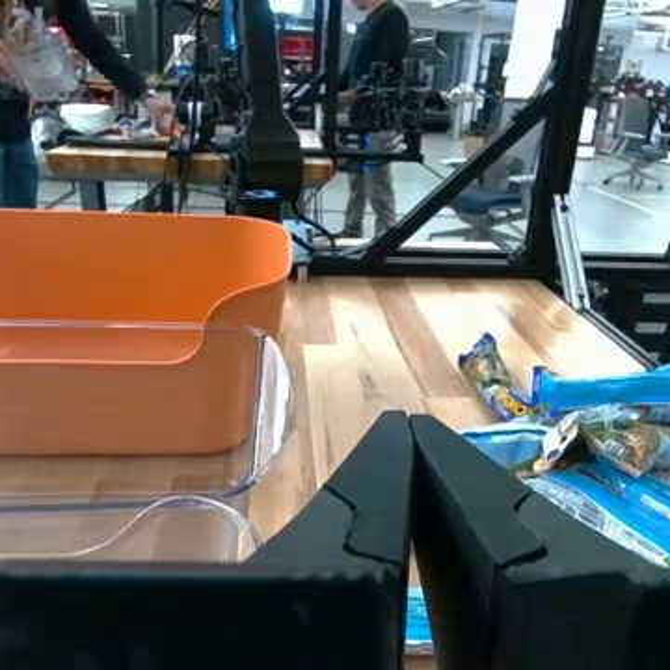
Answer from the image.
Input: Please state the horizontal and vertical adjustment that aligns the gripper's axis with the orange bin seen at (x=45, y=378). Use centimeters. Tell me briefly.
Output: You'd move 19.2 cm to the left and 8.2 cm down.
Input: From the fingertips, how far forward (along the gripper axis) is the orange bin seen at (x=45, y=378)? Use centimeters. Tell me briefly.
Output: About 21.8 cm along the axis.
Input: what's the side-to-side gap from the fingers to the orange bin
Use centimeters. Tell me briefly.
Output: Something like 19.2 cm to the left.
